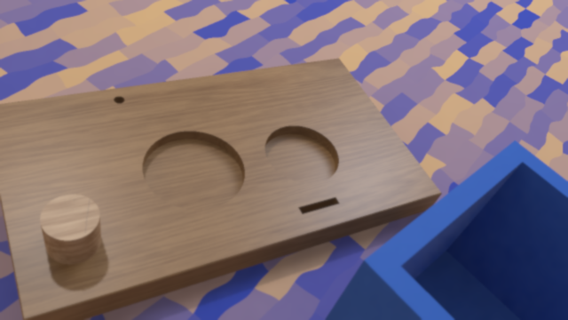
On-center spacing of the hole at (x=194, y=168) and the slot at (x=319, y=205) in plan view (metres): 0.064 m
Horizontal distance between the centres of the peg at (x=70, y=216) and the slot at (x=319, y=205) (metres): 0.114 m
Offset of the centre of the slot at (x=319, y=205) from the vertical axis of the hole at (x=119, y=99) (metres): 0.119 m
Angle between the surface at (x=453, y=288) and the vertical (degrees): 90°
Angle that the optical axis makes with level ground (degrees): 47°
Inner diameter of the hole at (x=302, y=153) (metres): 0.041 m
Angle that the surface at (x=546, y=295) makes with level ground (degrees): 90°
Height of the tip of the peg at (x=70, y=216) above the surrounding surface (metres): 0.018 m
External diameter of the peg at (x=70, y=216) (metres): 0.022 m
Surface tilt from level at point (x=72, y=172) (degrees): 0°
